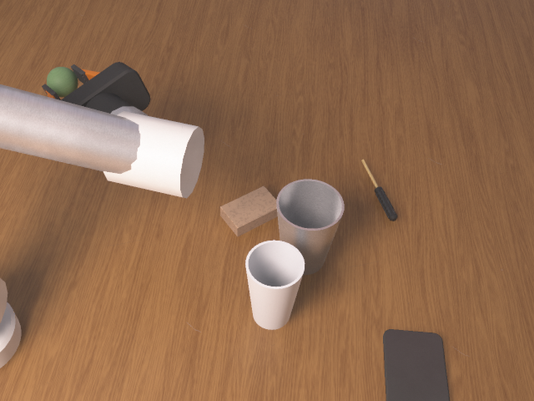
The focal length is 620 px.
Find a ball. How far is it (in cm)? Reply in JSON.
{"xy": [62, 81], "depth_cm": 80.7}
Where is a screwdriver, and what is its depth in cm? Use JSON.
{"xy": [382, 197], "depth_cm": 92.8}
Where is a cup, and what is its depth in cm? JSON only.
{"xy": [309, 213], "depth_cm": 84.6}
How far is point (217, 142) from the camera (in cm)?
101.2
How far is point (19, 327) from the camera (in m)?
0.768
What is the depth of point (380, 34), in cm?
122.9
